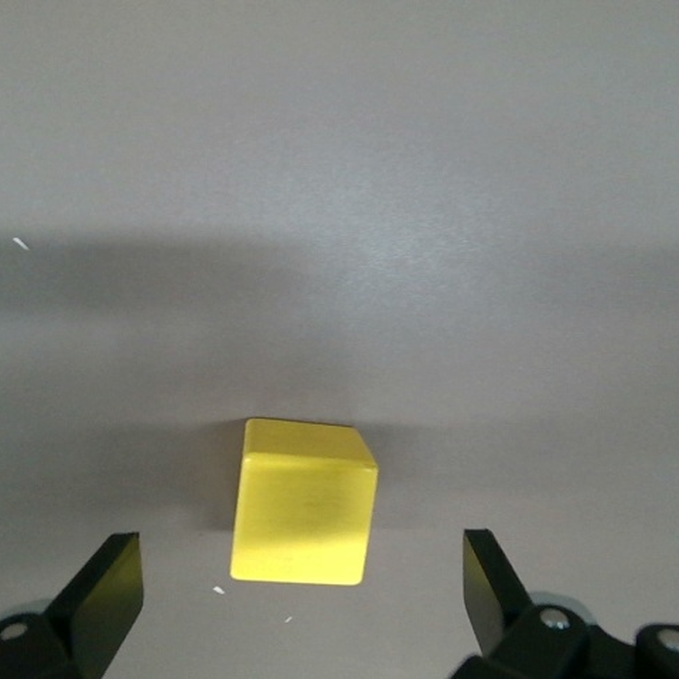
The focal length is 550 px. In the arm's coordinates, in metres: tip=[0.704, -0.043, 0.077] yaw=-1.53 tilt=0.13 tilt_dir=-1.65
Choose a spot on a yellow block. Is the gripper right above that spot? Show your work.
Yellow block: pixel (304, 504)
Where the gripper would land: (295, 493)
Offset right in the picture ~ 0.004 m
Offset up in the picture ~ -0.004 m
Picture right, in the arm's axes = (cos(yaw), sin(yaw)) = (cos(-1.53), sin(-1.53)) = (0.041, -0.999)
Picture up, in the arm's axes = (-sin(yaw), cos(yaw)) = (0.999, 0.041)
Move = offset right * picture right + offset up * picture up = 0.004 * (0.041, -0.999) + (-0.004) * (0.999, 0.041) = (-0.004, -0.004) m
New position = tip + move = (0.704, -0.043) + (-0.004, -0.004) = (0.700, -0.047) m
Length of the move = sqrt((-0.004)**2 + (-0.004)**2) = 0.006 m
Lined up (within 0.02 m)? 0.006 < 0.02, so yes
